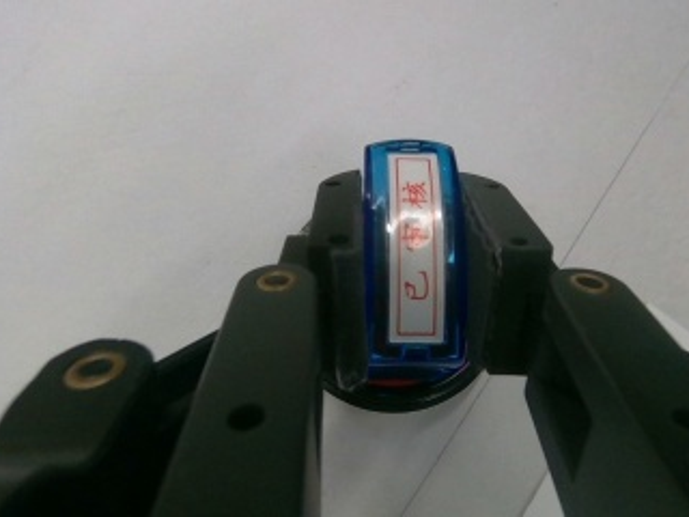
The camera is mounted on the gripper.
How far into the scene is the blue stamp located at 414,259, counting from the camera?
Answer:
It's roughly 10.0 centimeters from the lens.
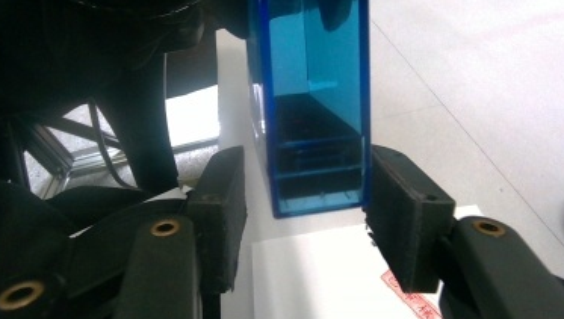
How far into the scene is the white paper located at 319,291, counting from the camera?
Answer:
It's roughly 19.3 centimeters from the lens.
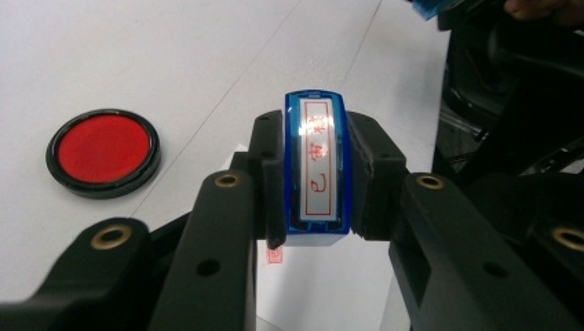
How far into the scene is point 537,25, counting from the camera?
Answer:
It's roughly 28.6 centimeters from the lens.
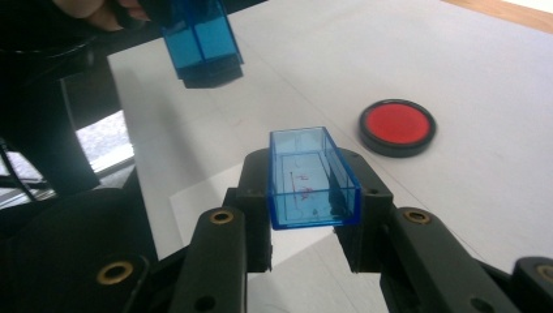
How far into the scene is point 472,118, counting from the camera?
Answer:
It's roughly 27.2 centimeters from the lens.
